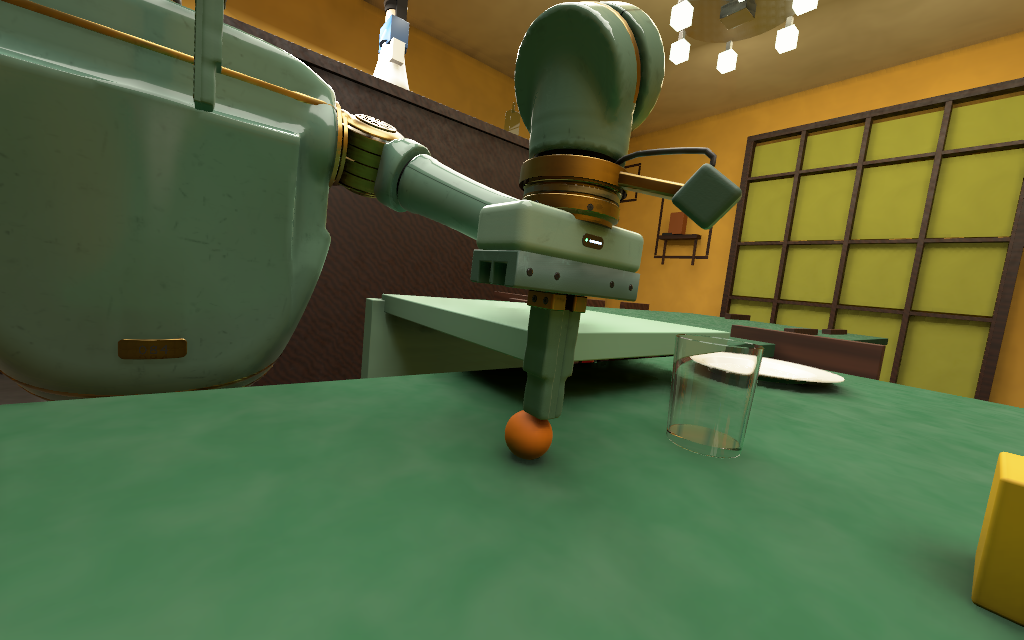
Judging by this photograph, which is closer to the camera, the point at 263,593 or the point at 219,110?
the point at 263,593

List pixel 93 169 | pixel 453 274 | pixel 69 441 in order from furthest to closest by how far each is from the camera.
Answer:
1. pixel 453 274
2. pixel 93 169
3. pixel 69 441

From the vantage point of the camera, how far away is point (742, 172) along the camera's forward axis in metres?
4.225

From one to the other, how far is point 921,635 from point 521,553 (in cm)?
16.0

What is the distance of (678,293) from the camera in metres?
4.899

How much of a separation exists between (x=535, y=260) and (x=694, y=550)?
0.546ft

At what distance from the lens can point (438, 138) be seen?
2.411 m

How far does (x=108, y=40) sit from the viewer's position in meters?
0.375

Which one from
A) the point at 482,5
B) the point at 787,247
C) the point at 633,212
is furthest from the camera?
the point at 633,212

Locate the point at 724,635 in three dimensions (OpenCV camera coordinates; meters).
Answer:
(0.078, 0.116, 0.141)

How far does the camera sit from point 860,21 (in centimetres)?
291.2

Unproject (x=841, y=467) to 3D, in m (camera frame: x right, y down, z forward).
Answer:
(0.267, 0.120, 0.310)

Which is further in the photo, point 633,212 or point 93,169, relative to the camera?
point 633,212

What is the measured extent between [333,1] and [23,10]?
3737mm

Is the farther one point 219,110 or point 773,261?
point 773,261

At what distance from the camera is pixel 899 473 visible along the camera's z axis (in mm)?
310

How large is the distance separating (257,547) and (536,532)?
0.123m

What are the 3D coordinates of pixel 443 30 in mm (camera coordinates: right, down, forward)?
(-632, -2669, 3530)

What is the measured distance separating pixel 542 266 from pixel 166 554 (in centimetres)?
20.7

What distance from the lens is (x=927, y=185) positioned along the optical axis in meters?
3.176

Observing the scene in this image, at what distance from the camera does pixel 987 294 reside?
9.576 feet

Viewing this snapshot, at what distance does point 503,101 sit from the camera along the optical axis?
4209 millimetres

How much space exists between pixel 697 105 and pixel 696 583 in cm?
537.3
